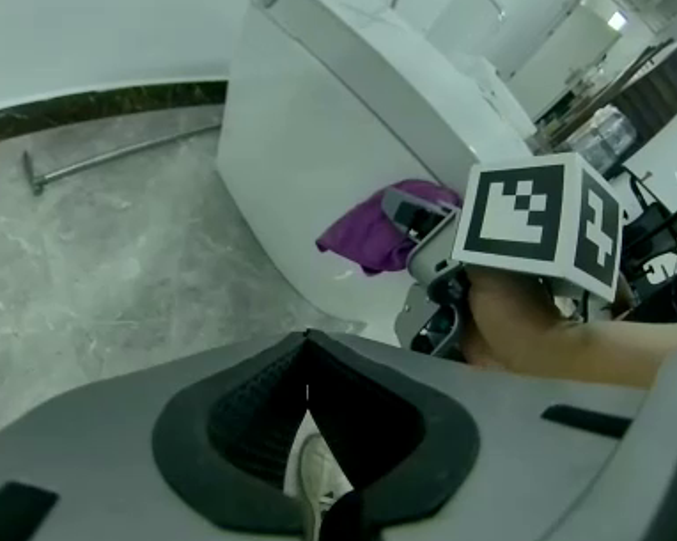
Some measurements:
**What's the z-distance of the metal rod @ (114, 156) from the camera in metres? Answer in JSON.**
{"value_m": 0.463}

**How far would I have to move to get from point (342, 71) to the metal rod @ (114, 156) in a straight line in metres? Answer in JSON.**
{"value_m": 0.581}

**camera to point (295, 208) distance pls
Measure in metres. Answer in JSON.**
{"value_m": 0.463}

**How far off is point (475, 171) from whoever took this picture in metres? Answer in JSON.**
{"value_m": 0.155}

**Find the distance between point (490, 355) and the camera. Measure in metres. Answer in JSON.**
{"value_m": 0.168}

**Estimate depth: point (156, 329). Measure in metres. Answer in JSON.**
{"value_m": 0.442}

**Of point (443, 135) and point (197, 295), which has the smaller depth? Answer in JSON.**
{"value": "point (443, 135)"}

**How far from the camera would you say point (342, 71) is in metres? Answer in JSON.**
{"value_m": 0.260}

